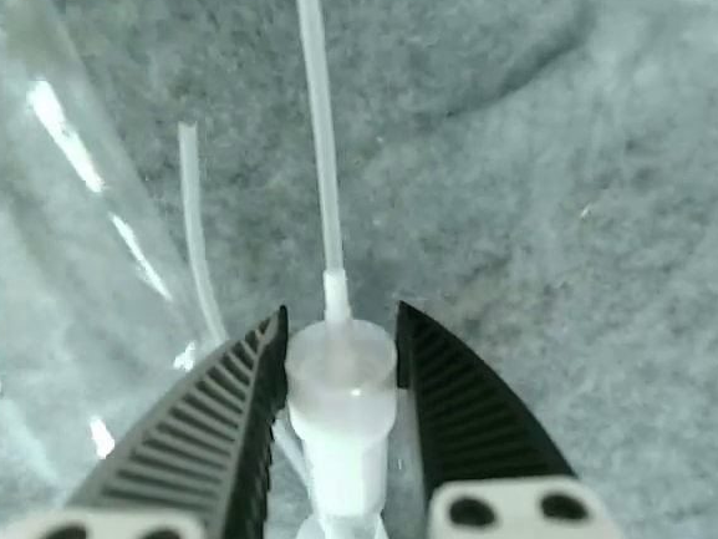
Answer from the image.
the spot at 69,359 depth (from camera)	0.15 metres
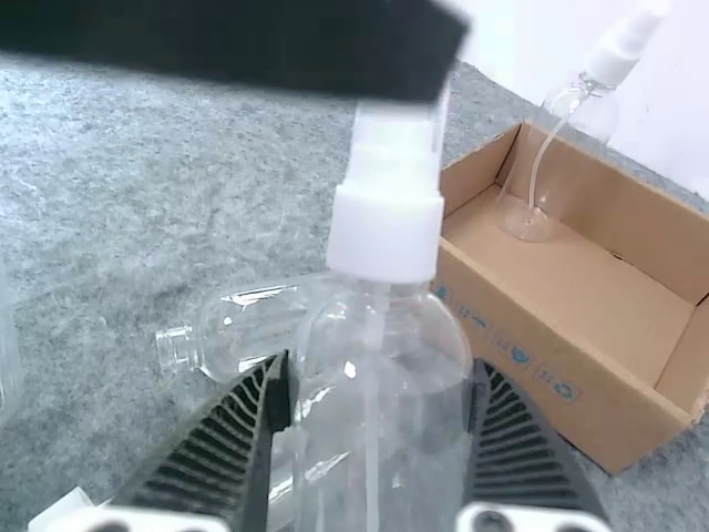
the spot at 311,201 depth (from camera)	0.36 metres
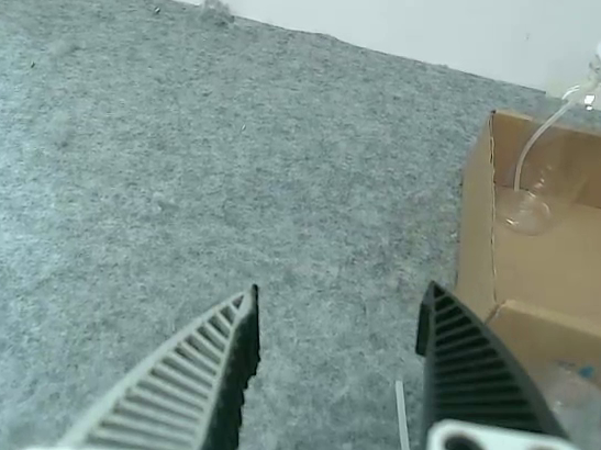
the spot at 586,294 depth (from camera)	0.33 metres
